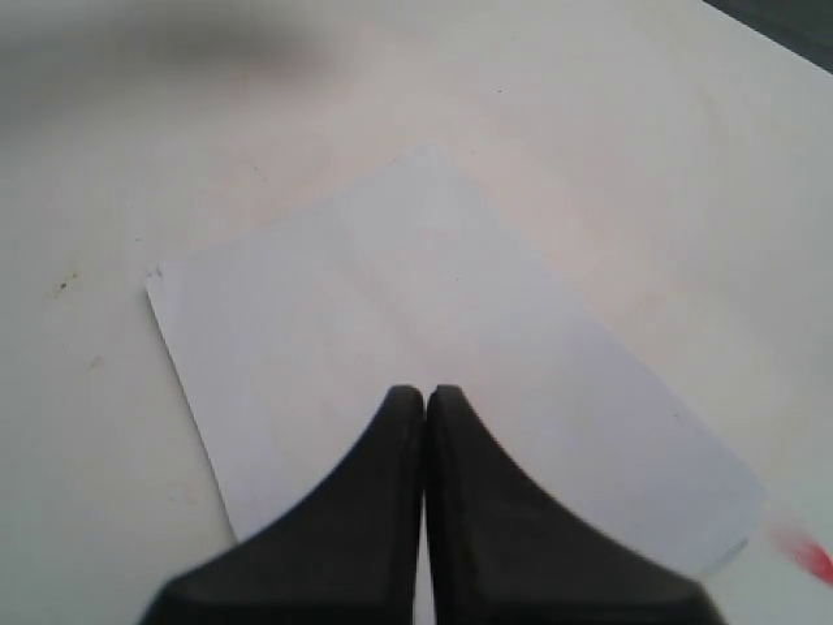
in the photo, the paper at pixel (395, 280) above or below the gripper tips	above
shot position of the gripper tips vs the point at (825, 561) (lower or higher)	higher
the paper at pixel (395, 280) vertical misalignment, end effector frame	61 mm down
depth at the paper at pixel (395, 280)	397 mm
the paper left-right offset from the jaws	11 mm left
